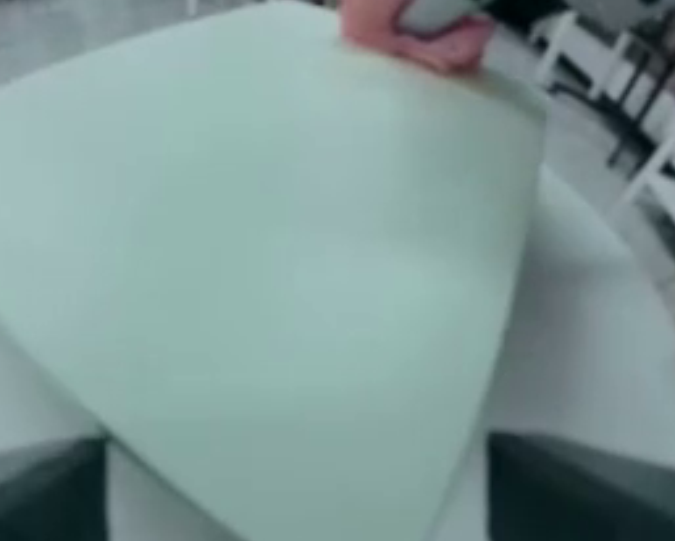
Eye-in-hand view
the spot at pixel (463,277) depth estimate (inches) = 5
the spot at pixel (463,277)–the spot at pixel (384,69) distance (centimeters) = 15
